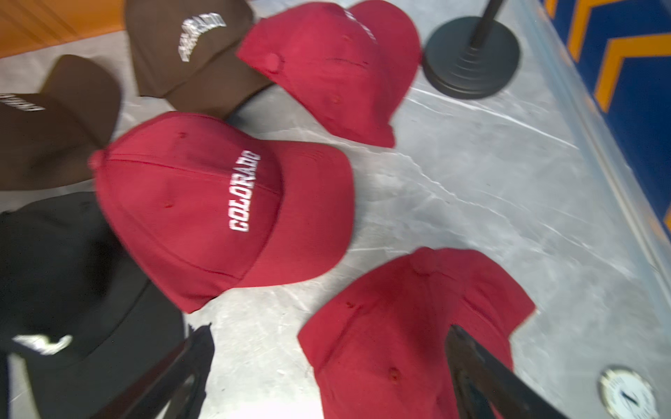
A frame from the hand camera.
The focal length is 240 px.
### In a straight line, how far is the red COLORADO cap located at (227, 210) from the fingertips? Reply in plain English.
The red COLORADO cap located at (227, 210) lies roughly 6.2 inches from the fingertips.

